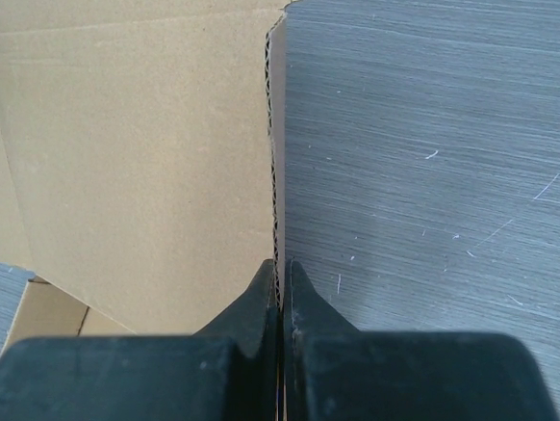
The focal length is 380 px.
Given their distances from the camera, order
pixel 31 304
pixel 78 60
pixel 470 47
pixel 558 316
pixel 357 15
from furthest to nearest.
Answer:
pixel 357 15, pixel 470 47, pixel 31 304, pixel 558 316, pixel 78 60

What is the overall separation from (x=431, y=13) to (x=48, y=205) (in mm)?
365

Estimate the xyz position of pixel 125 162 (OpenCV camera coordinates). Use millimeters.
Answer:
(-104, -32, 256)

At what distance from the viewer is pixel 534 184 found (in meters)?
0.303

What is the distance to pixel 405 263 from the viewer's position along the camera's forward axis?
0.313 metres

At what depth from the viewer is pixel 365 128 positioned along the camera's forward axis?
340mm

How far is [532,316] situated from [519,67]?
208 mm

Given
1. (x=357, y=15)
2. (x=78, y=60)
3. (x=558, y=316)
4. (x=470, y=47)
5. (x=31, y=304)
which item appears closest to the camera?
(x=78, y=60)

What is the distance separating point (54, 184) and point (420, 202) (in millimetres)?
289

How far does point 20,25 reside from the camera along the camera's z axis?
0.256 meters

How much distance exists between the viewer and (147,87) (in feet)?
0.787

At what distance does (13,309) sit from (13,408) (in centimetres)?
43.5

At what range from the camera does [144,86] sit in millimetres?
240

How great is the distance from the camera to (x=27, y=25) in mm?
254

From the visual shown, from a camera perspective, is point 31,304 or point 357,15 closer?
point 31,304

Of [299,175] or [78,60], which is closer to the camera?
[78,60]

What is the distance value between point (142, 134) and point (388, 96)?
0.215m

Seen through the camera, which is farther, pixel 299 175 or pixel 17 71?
pixel 299 175

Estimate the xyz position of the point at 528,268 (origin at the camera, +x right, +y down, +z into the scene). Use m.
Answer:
(0.198, 0.046, 0.294)

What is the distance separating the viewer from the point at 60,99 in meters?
0.261

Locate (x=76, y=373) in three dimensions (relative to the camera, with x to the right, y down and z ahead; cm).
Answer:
(-1.8, 1.4, 3.3)

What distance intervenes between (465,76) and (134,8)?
269 mm

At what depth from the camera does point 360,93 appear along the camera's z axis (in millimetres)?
346
